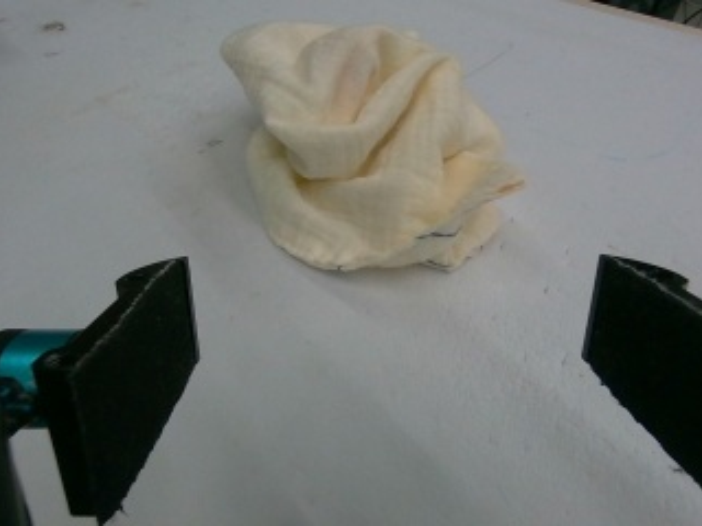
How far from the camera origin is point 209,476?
0.140 m

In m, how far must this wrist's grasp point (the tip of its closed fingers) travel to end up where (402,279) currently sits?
0.088

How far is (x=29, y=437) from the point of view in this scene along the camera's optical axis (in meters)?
0.145

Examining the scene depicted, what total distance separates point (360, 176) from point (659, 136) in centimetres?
18.9

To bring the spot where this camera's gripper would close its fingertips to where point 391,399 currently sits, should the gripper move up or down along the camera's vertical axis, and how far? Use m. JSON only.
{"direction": "down", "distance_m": 0.037}

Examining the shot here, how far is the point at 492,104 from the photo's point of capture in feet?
0.976

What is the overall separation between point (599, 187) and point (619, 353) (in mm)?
178

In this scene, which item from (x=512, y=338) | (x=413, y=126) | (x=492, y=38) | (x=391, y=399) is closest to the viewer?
(x=391, y=399)

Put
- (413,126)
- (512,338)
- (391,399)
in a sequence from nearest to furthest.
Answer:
(391,399)
(512,338)
(413,126)

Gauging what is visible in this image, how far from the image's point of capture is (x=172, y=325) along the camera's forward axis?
0.290 ft

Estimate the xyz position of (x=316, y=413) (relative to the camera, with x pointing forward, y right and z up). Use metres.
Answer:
(0.153, -0.011, -0.048)

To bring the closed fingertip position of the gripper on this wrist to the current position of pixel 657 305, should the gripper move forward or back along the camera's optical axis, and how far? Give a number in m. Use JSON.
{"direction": "back", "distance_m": 0.030}

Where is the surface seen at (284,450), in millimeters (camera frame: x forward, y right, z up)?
(145, -21, -58)

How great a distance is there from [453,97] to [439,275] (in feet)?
0.247

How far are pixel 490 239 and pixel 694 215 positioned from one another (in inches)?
4.01

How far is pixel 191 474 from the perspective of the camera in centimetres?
14.0

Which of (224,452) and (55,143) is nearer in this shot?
(224,452)

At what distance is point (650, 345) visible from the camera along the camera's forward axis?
0.084m

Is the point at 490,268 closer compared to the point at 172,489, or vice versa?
the point at 172,489

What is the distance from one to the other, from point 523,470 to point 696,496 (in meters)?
0.050

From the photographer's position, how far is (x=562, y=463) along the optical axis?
14.4cm

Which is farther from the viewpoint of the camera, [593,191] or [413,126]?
[593,191]

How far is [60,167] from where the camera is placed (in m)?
0.247

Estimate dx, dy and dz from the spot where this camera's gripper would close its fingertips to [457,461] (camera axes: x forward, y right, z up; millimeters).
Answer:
(30, 26, -51)

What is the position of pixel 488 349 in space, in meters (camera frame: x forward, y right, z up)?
(0.175, 0.050, -0.032)

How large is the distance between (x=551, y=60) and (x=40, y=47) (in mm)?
378

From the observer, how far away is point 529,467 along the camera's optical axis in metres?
0.142
